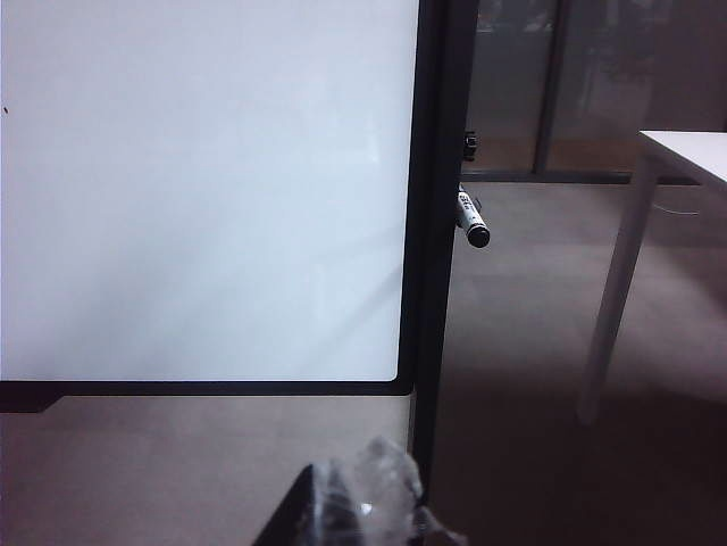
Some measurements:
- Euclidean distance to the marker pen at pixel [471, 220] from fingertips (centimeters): 31.0
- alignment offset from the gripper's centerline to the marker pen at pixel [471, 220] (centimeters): right 7.9 and down 8.7
